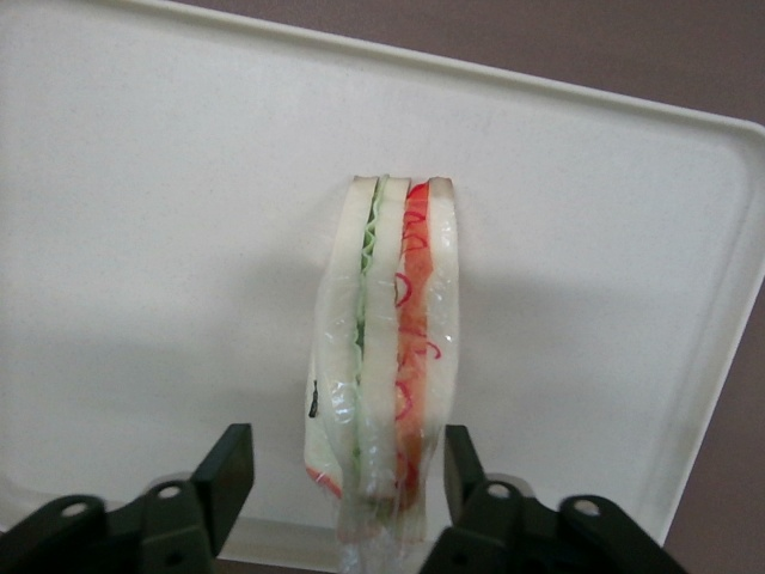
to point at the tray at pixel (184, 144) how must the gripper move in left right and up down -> 7.9 centimeters left, then 11.1 centimeters up
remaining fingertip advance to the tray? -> ~6.7 centimeters
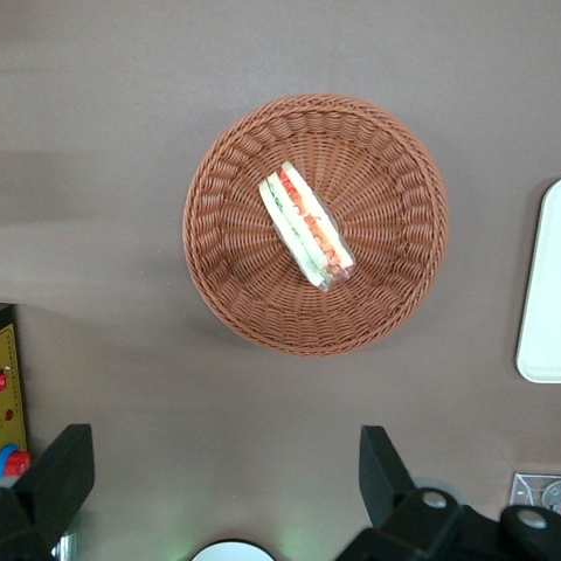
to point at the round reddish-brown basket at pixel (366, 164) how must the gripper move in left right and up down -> 13.3 centimeters right, then 13.2 centimeters up
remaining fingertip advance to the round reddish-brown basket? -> ~38.4 centimeters
